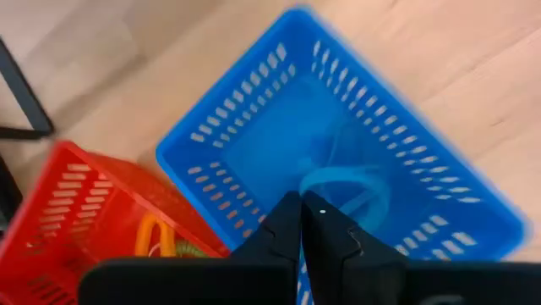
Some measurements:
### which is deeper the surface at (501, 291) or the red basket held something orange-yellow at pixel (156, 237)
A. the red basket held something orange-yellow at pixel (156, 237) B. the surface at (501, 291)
A

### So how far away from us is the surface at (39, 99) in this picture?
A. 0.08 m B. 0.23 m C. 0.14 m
B

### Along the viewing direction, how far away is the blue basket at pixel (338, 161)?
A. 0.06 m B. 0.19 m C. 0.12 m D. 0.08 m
B

